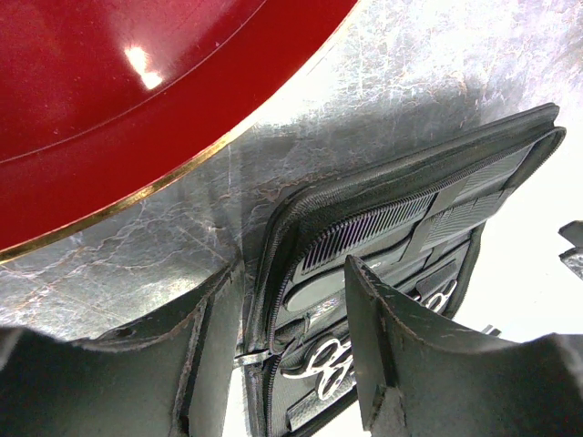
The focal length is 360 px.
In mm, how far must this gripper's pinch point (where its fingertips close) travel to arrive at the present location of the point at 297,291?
18

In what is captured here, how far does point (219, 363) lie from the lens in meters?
0.105

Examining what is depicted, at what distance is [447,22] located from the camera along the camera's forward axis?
16.1 centimetres

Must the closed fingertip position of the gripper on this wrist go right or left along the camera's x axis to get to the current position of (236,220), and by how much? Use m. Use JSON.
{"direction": "left", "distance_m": 0.022}

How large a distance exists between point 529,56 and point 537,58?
0.57 inches

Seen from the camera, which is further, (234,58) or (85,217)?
(234,58)

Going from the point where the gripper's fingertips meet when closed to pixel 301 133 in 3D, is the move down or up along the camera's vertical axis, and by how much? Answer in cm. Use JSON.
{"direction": "up", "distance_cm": 5.2}

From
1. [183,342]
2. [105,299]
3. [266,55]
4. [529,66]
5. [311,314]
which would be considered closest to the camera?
[183,342]

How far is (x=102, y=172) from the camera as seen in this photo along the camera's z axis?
82 mm

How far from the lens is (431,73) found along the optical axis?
0.171 metres

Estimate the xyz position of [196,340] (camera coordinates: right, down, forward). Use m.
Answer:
(-0.023, 0.028, 0.082)

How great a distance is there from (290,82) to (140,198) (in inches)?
1.84

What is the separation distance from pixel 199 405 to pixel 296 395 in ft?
0.504

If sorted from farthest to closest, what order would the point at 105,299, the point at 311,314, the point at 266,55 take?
the point at 311,314 → the point at 105,299 → the point at 266,55

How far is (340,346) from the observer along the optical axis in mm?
223

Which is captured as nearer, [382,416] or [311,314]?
[382,416]

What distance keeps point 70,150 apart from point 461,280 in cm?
31.0

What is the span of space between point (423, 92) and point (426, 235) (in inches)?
3.42

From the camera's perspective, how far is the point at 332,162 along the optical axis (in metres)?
0.157

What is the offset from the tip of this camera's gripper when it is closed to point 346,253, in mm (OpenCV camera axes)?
(25, -3, 20)

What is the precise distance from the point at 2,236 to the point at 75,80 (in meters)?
0.039

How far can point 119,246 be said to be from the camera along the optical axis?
0.114m

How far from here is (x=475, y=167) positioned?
19.7 cm

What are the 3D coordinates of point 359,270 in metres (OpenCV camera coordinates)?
(0.022, 0.018, 0.124)

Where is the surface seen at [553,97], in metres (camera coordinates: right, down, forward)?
(0.205, -0.098, 0.283)

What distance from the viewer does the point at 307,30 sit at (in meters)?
0.095

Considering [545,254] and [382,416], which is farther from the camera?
[545,254]
